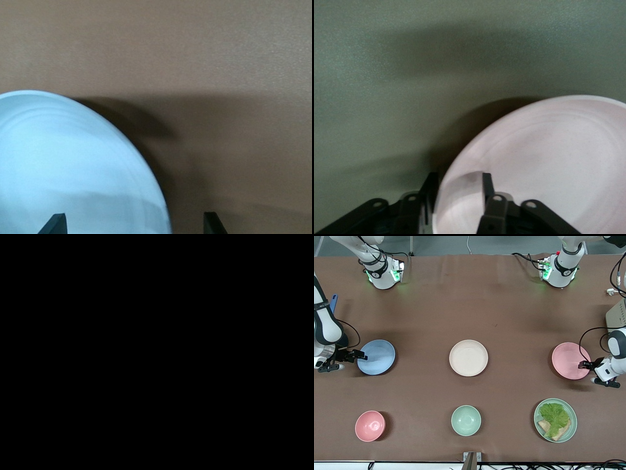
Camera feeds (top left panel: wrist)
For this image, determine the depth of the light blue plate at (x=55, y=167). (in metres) 0.201
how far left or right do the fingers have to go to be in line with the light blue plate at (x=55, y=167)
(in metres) left by 0.068
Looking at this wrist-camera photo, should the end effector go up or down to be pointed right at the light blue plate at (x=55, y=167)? up
